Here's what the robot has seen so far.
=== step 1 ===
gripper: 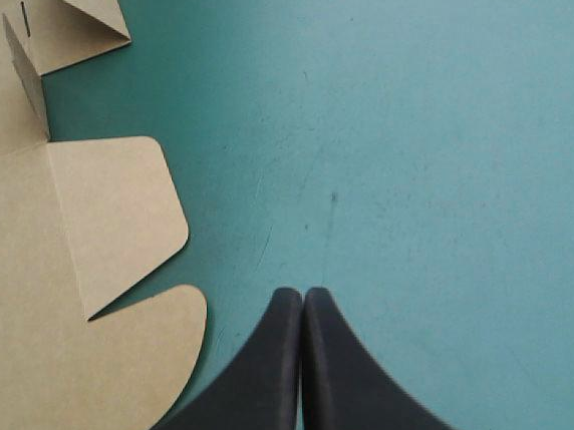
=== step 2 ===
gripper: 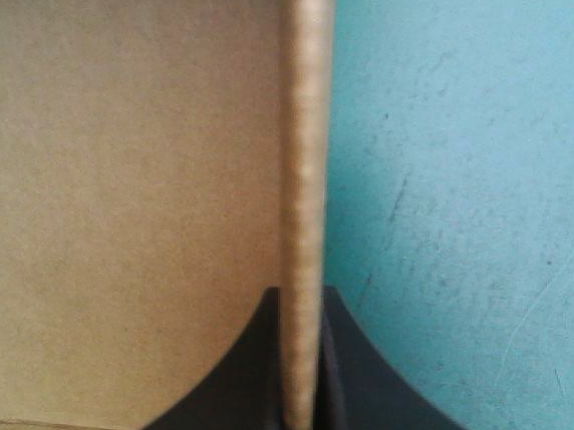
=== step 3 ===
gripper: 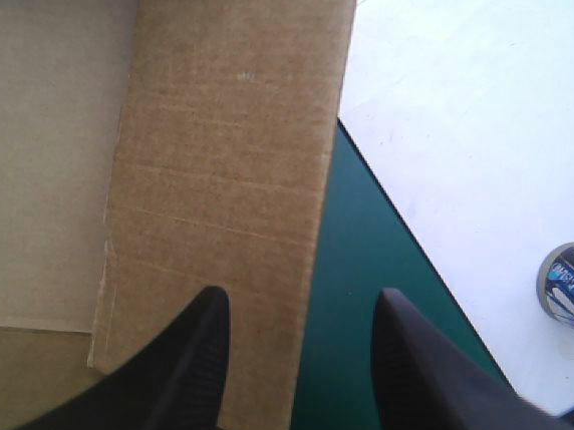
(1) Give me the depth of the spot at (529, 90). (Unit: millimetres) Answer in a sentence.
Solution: The image puts the spot at (529, 90) at a depth of 289 mm.
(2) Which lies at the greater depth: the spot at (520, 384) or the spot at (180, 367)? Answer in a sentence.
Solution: Of the spot at (520, 384) and the spot at (180, 367), the camera is farther from the spot at (520, 384).
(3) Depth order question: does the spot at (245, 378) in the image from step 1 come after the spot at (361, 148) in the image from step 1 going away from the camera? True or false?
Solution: False
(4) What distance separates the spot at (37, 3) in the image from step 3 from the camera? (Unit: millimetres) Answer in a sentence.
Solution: The distance between the lens and the spot at (37, 3) in the image from step 3 is 236 mm.
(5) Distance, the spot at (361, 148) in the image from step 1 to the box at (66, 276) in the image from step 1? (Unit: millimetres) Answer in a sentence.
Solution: Taking depth into account, the spot at (361, 148) in the image from step 1 and the box at (66, 276) in the image from step 1 are 287 mm apart.
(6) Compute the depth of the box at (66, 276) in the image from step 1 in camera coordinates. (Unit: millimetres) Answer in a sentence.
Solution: The depth of the box at (66, 276) in the image from step 1 is 435 mm.
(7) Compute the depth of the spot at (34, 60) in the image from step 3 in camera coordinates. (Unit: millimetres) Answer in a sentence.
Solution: The z-distance from the camera to the spot at (34, 60) in the image from step 3 is 239 mm.
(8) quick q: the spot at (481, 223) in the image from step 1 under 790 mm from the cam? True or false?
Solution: True
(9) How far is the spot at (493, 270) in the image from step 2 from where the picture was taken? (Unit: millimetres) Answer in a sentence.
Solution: From where the picture was taken, the spot at (493, 270) in the image from step 2 is about 254 mm away.
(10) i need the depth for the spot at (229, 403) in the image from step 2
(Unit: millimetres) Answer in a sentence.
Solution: Looking through the camera, the spot at (229, 403) in the image from step 2 is about 73 mm away.
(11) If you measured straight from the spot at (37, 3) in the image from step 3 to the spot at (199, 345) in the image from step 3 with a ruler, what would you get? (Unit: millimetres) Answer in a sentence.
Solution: The spot at (199, 345) in the image from step 3 lies at a distance from the spot at (37, 3) in the image from step 3 of about 216 mm.
